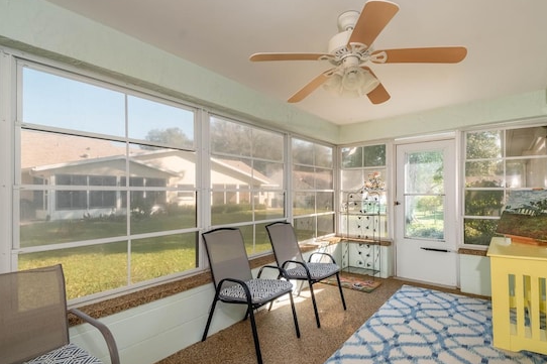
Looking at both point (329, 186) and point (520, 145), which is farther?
point (329, 186)

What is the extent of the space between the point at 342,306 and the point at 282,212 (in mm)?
1299

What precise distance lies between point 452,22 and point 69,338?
9.86 ft

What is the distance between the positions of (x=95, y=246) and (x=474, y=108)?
4.13 m

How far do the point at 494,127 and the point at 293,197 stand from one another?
2593mm

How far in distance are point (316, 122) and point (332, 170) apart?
3.23 ft

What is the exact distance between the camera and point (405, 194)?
13.6ft

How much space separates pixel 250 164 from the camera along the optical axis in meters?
3.27

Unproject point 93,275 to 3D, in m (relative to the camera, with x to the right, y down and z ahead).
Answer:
(-1.25, 0.66, 2.07)

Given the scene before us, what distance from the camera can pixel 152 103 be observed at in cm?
245

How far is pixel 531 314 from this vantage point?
2116 millimetres

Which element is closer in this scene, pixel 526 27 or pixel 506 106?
pixel 526 27

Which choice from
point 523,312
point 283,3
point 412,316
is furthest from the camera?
point 412,316

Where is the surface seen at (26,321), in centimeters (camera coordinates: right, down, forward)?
(-128, 73, 157)

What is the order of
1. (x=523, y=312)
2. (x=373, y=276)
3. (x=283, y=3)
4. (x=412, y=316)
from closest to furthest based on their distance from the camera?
(x=283, y=3)
(x=523, y=312)
(x=412, y=316)
(x=373, y=276)

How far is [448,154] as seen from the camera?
3761 mm

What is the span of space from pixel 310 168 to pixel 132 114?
2561 millimetres

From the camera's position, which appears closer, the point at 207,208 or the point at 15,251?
the point at 15,251

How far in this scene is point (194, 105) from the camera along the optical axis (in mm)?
2701

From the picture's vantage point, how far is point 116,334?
6.57 ft

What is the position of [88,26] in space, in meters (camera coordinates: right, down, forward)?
(-1.19, -1.00, 1.94)

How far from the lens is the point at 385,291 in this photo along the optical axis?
3.53 metres

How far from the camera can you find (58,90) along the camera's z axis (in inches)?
77.8
